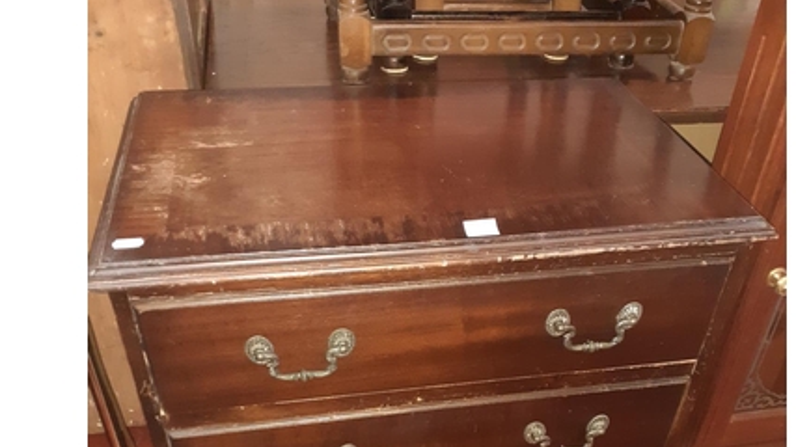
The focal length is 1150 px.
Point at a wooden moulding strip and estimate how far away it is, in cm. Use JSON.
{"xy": [524, 36], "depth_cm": 144.7}
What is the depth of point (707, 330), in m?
1.199
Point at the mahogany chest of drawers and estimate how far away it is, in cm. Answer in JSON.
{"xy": [414, 360], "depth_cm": 114.0}
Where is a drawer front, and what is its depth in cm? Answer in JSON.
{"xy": [418, 336], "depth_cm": 112.4}
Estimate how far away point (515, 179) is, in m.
1.177
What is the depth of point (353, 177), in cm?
116.1
